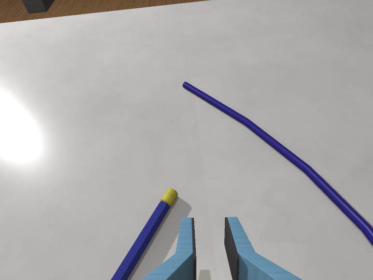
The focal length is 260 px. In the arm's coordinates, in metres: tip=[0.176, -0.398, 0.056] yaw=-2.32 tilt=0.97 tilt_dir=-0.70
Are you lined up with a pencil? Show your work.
Pencil: pixel (145, 236)
Spot straight below the gripper: (210, 267)
Error right in the picture: about -0.041 m
Error up in the picture: about 0.018 m
Picture right, in the arm's axes = (cos(yaw), sin(yaw)) = (cos(-2.32), sin(-2.32)) = (-0.681, -0.732)
Picture up, in the arm's axes = (-sin(yaw), cos(yaw)) = (0.732, -0.681)
Move = error right * picture right + error up * picture up = -0.041 * (-0.681, -0.732) + 0.018 * (0.732, -0.681) = (0.041, 0.018) m
Target = tip + move = (0.176, -0.398) + (0.041, 0.018) = (0.217, -0.380) m
Length of the move = sqrt(0.041^2 + 0.018^2) = 0.045 m
Lined up (within 0.02 m)? 0.045 >= 0.02, so no
